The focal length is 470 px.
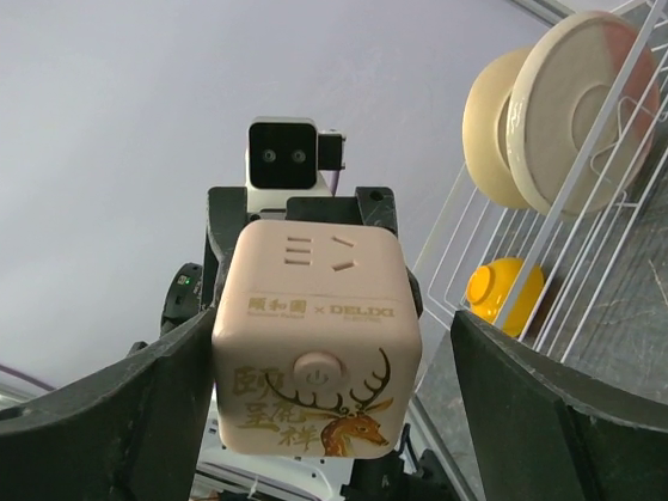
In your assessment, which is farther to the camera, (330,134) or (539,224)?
(539,224)

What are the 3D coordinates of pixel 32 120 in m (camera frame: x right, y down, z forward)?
(-0.489, -0.211, 0.763)

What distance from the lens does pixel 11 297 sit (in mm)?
805

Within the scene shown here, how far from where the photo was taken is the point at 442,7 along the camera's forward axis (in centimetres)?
79.9

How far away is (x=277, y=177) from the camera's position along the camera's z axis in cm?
29.0

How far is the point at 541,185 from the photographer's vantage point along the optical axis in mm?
451

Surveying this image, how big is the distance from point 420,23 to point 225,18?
32.8 cm

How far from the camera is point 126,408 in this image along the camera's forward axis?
83 millimetres

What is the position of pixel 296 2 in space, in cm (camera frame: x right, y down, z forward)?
(-6.1, -41.0, 77.5)

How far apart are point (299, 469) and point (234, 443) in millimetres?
450

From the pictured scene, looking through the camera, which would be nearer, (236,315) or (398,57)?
(236,315)

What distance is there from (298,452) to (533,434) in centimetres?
8.2

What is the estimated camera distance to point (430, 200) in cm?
85.0

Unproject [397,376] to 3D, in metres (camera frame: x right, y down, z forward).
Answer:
(0.017, 0.034, 0.126)

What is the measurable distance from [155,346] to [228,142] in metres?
0.730

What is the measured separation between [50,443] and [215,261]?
0.172m

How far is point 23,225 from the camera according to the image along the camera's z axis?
788 mm

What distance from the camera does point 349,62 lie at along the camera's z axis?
0.798m

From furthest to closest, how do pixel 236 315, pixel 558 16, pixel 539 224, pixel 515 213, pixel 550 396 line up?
pixel 558 16 → pixel 515 213 → pixel 539 224 → pixel 236 315 → pixel 550 396

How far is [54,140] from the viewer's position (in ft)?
2.530

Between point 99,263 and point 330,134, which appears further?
point 99,263

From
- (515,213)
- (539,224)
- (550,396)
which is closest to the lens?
(550,396)

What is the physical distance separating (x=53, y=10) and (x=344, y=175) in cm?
53.0
